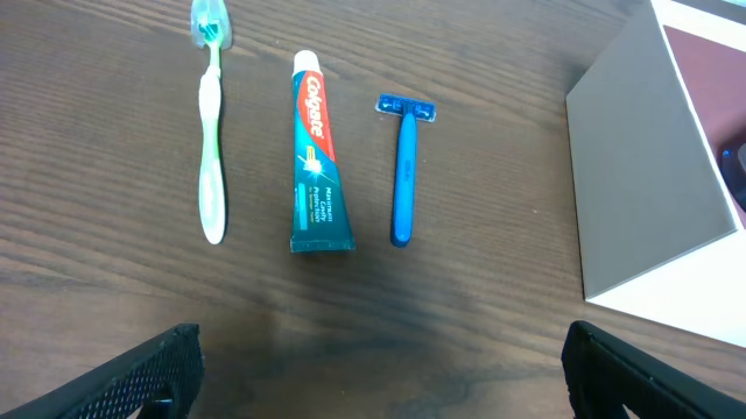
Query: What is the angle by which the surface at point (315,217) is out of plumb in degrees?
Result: 83
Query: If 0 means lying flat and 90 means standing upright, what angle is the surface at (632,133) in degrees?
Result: 87
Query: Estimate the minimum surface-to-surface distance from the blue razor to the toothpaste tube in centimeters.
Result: 2.1
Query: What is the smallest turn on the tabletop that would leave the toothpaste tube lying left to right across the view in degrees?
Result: 84
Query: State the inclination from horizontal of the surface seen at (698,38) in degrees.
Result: 83
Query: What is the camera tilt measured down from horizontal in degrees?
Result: 57
